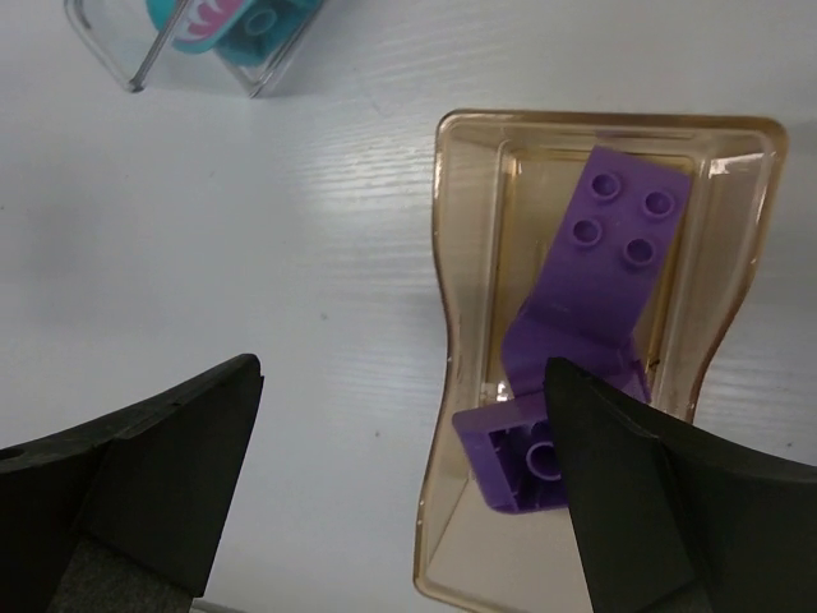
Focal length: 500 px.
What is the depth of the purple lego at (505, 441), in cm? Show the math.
True span ≈ 3.5 cm
Opposite edges: (497, 403), (521, 512)
Apparent span = sqrt((521 - 497)^2 + (512 - 403)^2) = 112 px
Depth = focal length * true span / apparent span = 500 * 3.5 / 112 = 15.6 cm
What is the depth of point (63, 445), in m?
0.081
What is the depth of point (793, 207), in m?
0.162
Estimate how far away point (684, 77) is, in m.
0.163
